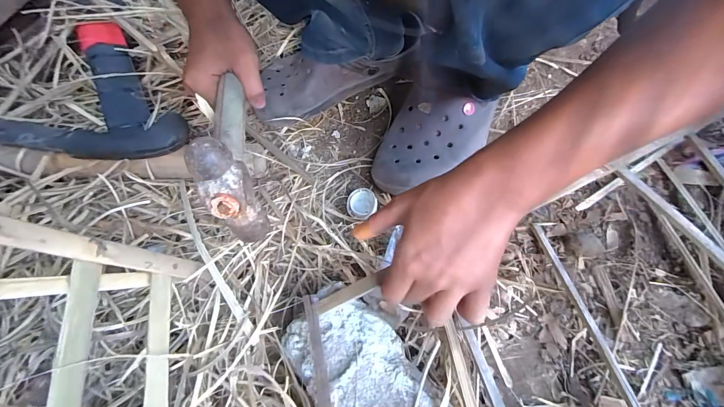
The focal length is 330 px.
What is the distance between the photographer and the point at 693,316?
31.6 centimetres

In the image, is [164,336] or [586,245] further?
[586,245]

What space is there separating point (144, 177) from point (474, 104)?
1.408ft

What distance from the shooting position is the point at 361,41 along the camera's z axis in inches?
17.28

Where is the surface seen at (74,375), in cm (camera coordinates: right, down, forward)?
(-19.1, 11.4, 21.8)

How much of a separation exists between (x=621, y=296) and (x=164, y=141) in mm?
539

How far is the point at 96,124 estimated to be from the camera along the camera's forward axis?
523 millimetres

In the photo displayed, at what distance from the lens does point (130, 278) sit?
0.291 metres

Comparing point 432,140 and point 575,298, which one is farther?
point 432,140

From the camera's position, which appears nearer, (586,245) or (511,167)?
(511,167)

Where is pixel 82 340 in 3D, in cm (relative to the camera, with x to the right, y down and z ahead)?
(-19.6, 9.6, 23.1)

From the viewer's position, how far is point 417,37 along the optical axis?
48.3 cm

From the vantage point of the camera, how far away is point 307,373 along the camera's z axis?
276mm

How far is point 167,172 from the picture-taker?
1.419ft

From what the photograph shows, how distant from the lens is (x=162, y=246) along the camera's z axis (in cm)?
37.2

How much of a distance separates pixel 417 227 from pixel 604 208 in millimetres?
275

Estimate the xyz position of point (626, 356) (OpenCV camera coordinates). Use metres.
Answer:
(0.251, 0.145, 0.313)

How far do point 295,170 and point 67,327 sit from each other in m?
0.273

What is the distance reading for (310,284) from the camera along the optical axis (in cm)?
38.0

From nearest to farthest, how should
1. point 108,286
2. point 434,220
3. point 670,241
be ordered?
1. point 434,220
2. point 108,286
3. point 670,241

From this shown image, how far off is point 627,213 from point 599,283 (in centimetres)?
9.5

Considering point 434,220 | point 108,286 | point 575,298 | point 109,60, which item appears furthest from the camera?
point 109,60

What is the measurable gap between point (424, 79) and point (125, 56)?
48.2cm
